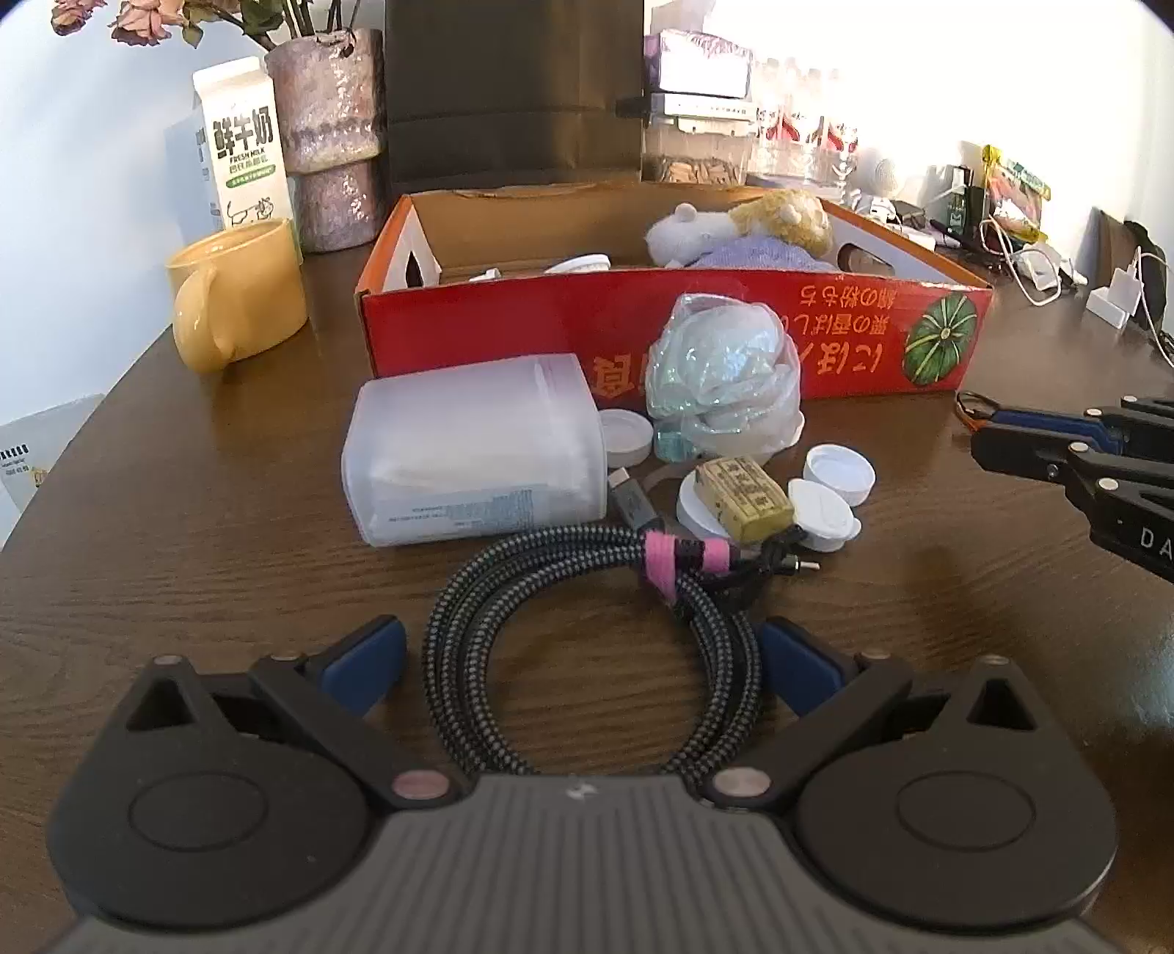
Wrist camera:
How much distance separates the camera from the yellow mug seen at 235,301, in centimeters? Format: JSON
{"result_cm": 27.8}

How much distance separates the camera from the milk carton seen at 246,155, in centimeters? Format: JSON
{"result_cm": 36.3}

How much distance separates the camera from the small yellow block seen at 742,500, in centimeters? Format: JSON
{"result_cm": 17.1}

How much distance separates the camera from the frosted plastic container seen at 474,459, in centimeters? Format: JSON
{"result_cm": 16.3}

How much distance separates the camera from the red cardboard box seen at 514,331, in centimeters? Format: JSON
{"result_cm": 19.9}

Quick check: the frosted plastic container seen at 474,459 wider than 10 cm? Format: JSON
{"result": false}

